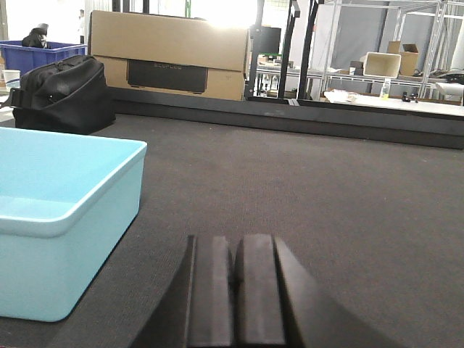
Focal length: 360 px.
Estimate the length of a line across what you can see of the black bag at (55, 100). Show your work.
True size ≈ 24.6 cm
Edge pixels: (13, 111), (107, 88)
Size in the image = sqrt((107 - 13)^2 + (111 - 88)^2) = 97 px
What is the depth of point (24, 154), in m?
0.492
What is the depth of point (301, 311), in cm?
7.5
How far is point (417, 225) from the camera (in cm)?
55.5
